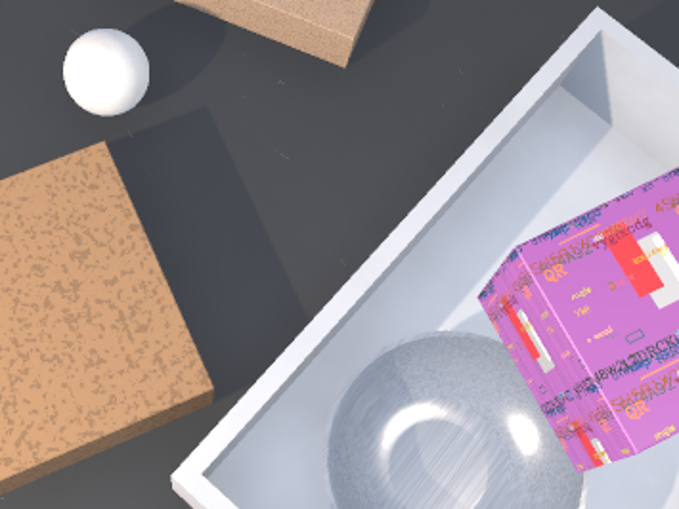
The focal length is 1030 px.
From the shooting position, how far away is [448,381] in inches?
24.59

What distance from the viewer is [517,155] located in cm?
69.1

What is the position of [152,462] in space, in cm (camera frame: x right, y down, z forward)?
(-11.1, 12.3, 59.8)

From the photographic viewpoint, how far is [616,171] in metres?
0.698

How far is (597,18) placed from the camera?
646mm

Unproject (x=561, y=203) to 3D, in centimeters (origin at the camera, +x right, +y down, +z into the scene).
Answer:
(14.3, -3.2, 68.5)

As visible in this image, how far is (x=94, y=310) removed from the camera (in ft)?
1.871

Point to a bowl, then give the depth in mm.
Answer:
(450, 469), 616 mm

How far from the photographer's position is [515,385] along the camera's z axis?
2.022ft

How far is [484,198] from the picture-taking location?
678 millimetres

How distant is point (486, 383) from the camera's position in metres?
0.623
